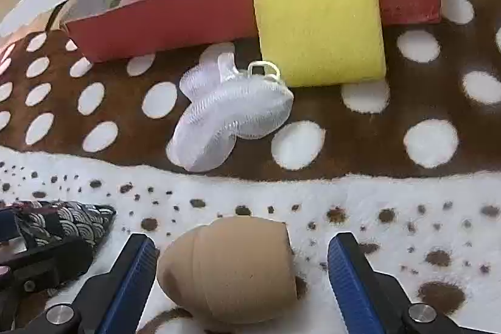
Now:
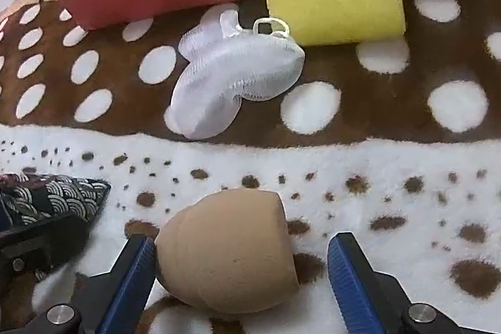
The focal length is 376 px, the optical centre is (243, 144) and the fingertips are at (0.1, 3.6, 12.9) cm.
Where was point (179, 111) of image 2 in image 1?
[180, 147]
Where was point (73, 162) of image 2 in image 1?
[81, 189]
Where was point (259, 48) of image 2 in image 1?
[253, 91]
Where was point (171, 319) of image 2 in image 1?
[173, 328]
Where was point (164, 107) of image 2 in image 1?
[166, 141]
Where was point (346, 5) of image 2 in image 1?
[331, 51]
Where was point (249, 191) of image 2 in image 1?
[246, 217]
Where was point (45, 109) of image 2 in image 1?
[54, 138]
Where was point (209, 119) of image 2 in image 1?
[206, 155]
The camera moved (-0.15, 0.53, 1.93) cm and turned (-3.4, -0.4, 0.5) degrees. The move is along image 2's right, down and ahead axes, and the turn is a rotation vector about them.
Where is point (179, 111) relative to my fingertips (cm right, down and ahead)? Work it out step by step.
In image 1: (180, 147)
Lens distortion: too large to triangulate
Estimated depth: about 16.6 cm
Right of the camera = (x - centre x) * depth / focal length = (179 - 243) * 16.6 / 376 = -2.8 cm
Down from the camera = (y - centre y) * depth / focal length = (111 - 144) * 16.6 / 376 = -1.5 cm
Offset = (right, down, depth) - fingertips = (-2.8, -1.5, 16.6) - (0.1, 3.6, 12.9) = (-2.9, -5.1, 3.7) cm
Between the fingers? no
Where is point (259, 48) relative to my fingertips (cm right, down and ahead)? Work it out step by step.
In image 1: (253, 91)
Lens distortion: too large to triangulate
Estimated depth: about 15.0 cm
Right of the camera = (x - centre x) * depth / focal length = (259 - 243) * 15.0 / 376 = 0.6 cm
Down from the camera = (y - centre y) * depth / focal length = (48 - 144) * 15.0 / 376 = -3.8 cm
Offset = (right, down, depth) - fingertips = (0.6, -3.8, 15.0) - (0.1, 3.6, 12.9) = (0.5, -7.4, 2.1) cm
Between the fingers? no
